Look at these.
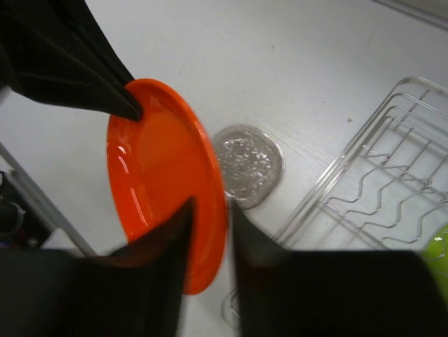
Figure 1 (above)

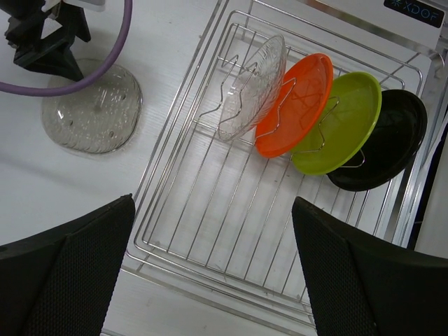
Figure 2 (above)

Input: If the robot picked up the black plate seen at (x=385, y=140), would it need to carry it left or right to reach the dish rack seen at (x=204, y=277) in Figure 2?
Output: left
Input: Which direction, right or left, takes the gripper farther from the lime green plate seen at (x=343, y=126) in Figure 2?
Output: left
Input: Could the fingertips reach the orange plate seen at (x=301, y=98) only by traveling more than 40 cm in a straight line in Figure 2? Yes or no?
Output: no
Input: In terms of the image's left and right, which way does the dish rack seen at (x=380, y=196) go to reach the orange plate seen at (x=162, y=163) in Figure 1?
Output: left
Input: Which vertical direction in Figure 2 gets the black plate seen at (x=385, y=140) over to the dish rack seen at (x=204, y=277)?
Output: down
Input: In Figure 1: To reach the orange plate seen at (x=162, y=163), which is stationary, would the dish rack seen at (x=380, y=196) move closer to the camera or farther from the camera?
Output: closer
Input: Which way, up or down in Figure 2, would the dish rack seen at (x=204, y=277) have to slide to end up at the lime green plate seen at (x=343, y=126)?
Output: up
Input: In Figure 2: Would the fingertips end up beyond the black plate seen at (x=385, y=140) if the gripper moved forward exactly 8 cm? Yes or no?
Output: no
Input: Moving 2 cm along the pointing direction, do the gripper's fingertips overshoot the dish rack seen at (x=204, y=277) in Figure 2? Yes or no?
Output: no
